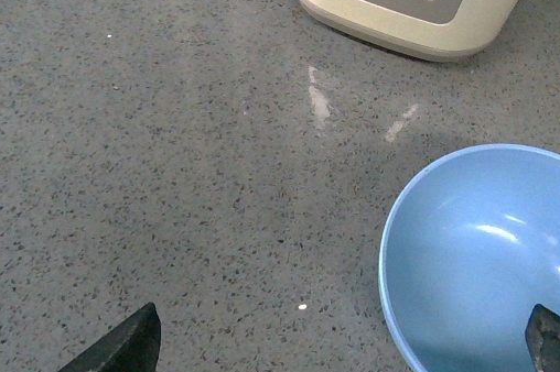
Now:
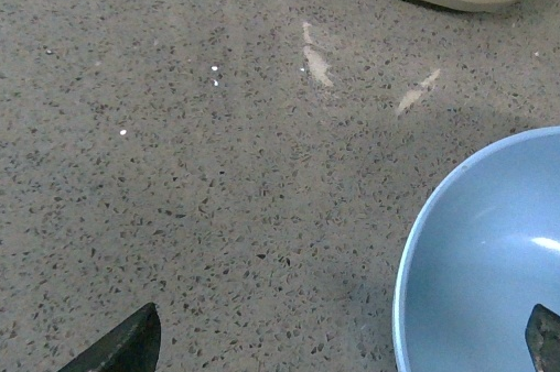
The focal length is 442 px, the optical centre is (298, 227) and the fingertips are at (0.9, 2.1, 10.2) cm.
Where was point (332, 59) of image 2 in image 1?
[333, 96]
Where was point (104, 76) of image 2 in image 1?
[158, 106]
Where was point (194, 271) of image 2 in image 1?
[230, 251]
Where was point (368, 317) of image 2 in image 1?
[361, 286]
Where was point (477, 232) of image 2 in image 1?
[439, 221]
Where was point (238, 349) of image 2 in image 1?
[264, 308]
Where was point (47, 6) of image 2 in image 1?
[114, 53]
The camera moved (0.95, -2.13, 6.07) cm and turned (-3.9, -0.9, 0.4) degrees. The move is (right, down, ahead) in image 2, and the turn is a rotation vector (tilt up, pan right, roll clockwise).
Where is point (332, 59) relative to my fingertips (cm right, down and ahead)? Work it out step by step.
Match in image 1: (333, 96)
Lens distortion: small
Corrected for the turn = (333, 96) rotated by (3.9, 0.9, -0.4) degrees = (340, 62)
Shift in x = 340 - 332 = 8 px, too small to triangulate
Depth: about 22.1 cm
Right of the camera = (x - centre x) * depth / focal length = (332 - 298) * 22.1 / 442 = 1.7 cm
Down from the camera = (y - centre y) * depth / focal length = (59 - 227) * 22.1 / 442 = -8.4 cm
From the fingertips = (right, down, depth) - fingertips = (1.7, -8.4, 22.1) - (0.9, 2.1, 10.2) = (0.8, -10.5, 11.9) cm
Would closing now pinch that exact spot? no
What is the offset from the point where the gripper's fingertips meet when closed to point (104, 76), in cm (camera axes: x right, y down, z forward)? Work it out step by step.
Match in image 1: (158, 106)
Lens distortion: small
Corrected for the turn = (158, 106) rotated by (3.9, 0.9, -0.4) degrees = (162, 75)
Shift in x = 162 - 104 = 58 px
Pixels from centre = 162 - 298 = -136 px
Depth = (focal length * move right - pixels from centre * move ahead) / shift = (442 * 0.95 - (-136) * 6.07) / 58 = (419.9 - (-825.52)) / 58 = 1245.42 / 58 = 21.5 cm
Right of the camera: about -9.6 cm
Down from the camera: about -7.5 cm
From the fingertips = (right, down, depth) - fingertips = (-9.6, -7.5, 21.5) - (0.9, 2.1, 10.2) = (-10.5, -9.6, 11.3) cm
Would closing now pinch that exact spot? no
